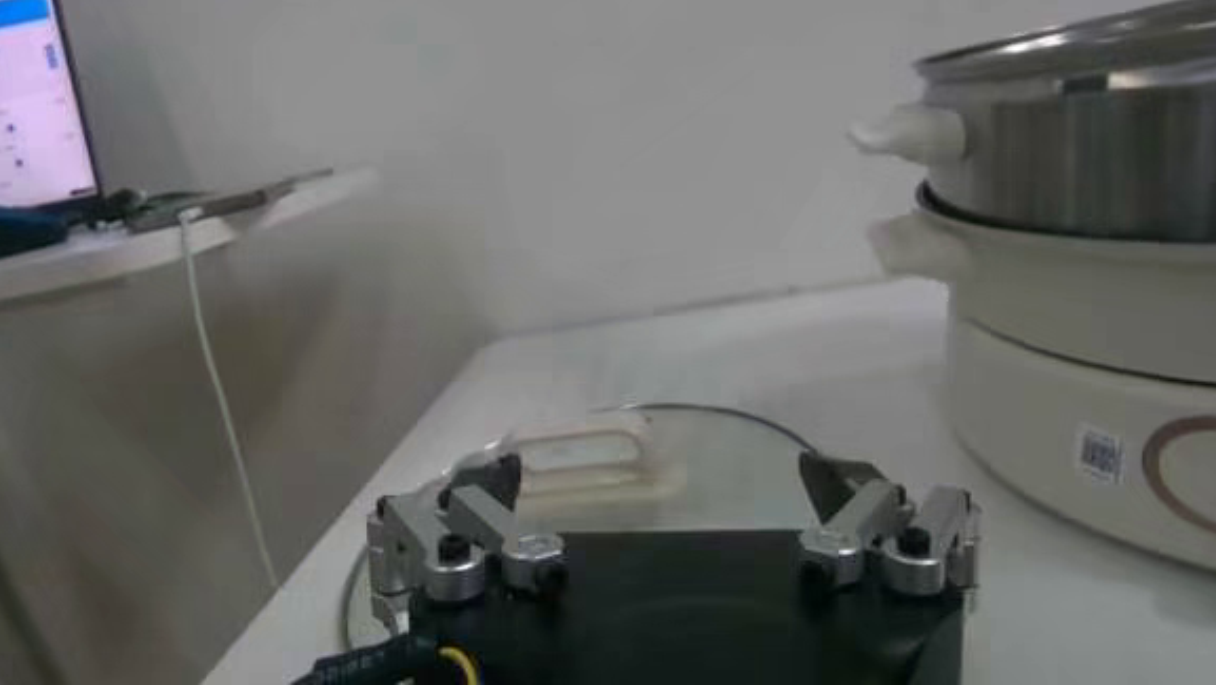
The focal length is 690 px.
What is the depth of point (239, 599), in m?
0.962
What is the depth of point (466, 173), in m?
0.730
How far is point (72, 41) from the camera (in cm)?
73.3
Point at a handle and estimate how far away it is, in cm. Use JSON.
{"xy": [917, 133], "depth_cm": 32.4}
